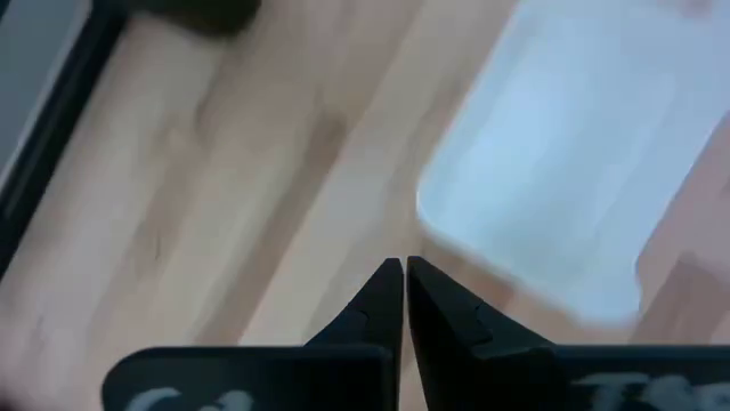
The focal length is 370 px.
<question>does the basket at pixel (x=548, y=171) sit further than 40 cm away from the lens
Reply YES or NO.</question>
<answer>NO</answer>
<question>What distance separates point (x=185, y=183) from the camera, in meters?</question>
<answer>roughly 0.311 m</answer>
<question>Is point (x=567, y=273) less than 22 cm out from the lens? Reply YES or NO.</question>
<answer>NO</answer>
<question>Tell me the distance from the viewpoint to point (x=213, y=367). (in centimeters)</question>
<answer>roughly 3.5 cm</answer>
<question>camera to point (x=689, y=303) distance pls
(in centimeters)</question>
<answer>roughly 27.2 cm</answer>
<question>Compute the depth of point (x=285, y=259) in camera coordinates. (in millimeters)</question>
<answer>roughly 302 mm</answer>
